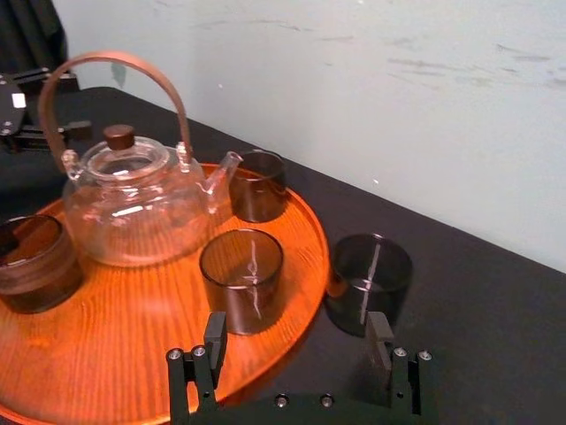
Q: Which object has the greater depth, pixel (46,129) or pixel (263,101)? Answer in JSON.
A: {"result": "pixel (263,101)"}
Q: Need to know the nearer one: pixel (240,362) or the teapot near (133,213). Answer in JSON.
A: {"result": "pixel (240,362)"}
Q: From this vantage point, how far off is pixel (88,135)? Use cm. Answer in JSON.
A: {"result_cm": 35}
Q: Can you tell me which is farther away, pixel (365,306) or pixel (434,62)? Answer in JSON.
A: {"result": "pixel (434,62)"}
